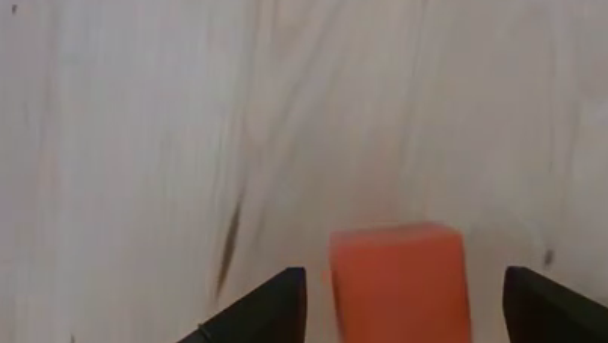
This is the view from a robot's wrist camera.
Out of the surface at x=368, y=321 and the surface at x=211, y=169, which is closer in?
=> the surface at x=368, y=321
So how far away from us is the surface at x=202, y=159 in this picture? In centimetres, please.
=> ~14.2 cm
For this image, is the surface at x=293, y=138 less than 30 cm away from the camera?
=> yep
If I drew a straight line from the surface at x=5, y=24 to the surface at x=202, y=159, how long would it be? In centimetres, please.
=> ~6.3 cm
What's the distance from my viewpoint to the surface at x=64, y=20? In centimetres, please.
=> ~14.3 cm
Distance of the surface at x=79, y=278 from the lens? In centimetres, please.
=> ~14.1 cm
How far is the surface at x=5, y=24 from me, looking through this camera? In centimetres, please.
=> ~14.3 cm
